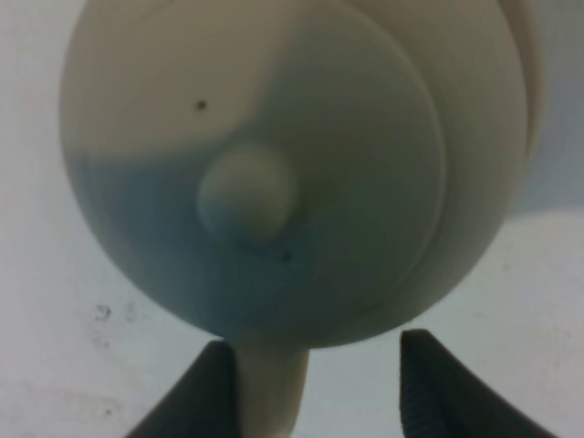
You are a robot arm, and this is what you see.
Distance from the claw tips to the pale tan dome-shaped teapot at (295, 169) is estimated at 5.2 cm.
